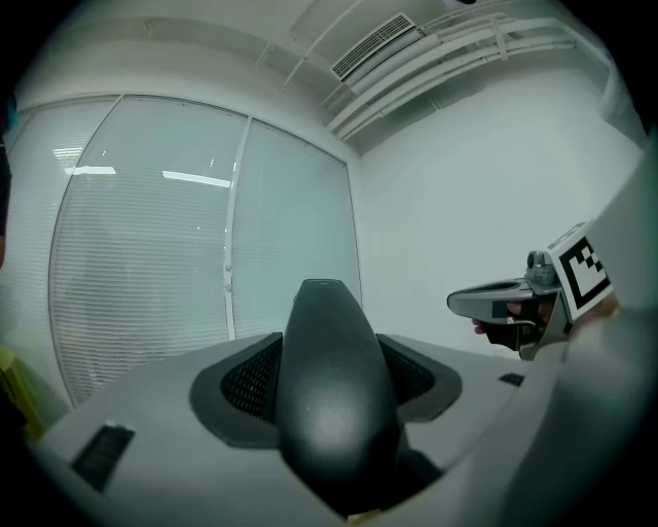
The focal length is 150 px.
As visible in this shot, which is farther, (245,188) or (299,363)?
(245,188)

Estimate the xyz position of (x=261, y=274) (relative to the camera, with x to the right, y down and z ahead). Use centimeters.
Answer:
(-38.7, 7.0, 84.1)

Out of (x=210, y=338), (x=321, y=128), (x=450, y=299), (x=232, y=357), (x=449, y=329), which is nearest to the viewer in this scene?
(x=232, y=357)

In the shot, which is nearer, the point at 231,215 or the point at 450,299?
the point at 450,299

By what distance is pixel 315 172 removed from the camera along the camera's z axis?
4.037ft

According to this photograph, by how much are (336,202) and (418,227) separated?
0.780 meters

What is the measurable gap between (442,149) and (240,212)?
5.972 feet

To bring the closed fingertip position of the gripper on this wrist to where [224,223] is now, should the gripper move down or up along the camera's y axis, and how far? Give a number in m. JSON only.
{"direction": "up", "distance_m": 0.258}

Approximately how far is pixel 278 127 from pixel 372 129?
4.559ft

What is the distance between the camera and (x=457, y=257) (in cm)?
102.9

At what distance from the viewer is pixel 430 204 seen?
1199mm

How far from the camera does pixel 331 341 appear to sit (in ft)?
0.302

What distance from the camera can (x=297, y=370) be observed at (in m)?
0.074

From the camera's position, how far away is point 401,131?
1400 millimetres

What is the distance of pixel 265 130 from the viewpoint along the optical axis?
0.935 m

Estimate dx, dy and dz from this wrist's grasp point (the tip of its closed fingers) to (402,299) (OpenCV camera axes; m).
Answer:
(0.648, 0.281, 1.192)

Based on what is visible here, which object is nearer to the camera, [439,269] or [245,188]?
[245,188]

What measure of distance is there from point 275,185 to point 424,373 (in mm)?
1147

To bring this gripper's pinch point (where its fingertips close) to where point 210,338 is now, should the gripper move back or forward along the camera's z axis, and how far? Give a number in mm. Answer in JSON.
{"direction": "forward", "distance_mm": 494}

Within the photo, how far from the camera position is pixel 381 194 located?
1.540 m

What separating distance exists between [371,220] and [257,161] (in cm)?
120.1

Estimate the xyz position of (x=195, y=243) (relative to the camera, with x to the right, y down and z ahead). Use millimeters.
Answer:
(-658, -92, 622)

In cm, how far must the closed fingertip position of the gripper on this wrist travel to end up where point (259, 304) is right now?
82.6

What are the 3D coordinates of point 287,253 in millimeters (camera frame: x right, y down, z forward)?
(-270, -53, 970)

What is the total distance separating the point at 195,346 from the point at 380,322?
4.715 ft

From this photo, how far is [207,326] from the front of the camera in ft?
1.989

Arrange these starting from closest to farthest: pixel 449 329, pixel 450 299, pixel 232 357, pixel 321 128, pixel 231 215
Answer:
pixel 232 357, pixel 450 299, pixel 231 215, pixel 449 329, pixel 321 128
